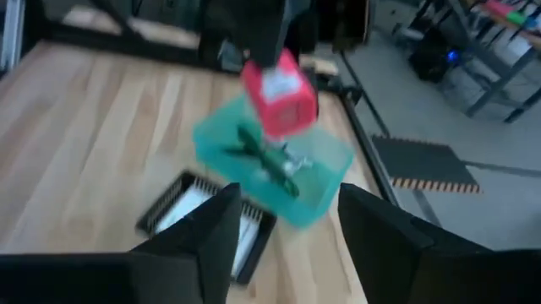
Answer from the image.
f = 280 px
<question>With the camera as the reference point, is the block @ [279, 89] closer or farther than the green bin @ [270, 172]?</question>
<answer>closer</answer>
<question>Starting from the green bin @ [270, 172], which way in the image do you go to reach the block @ [279, 89]: up or down?</question>
<answer>up</answer>
